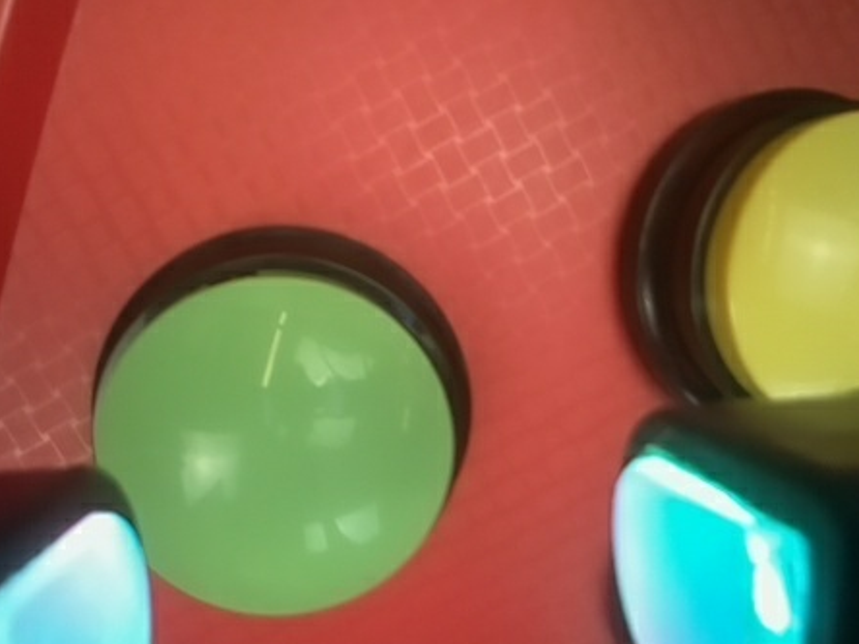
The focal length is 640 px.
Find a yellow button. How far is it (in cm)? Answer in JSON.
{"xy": [844, 260], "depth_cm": 12.5}
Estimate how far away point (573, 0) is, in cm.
15.3
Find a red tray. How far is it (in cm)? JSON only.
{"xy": [418, 33], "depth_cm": 15.0}
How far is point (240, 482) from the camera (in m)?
0.114
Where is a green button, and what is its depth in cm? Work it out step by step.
Position in the image: (277, 436)
Edge pixels: (202, 291), (359, 594)
Size in the image = sqrt((359 - 202)^2 + (594 - 291)^2) = 341 px
Real size: about 6.4 cm
Depth = focal length * real size / size in the image = 640 * 6.4 / 341 = 12.0 cm
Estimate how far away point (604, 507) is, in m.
0.168
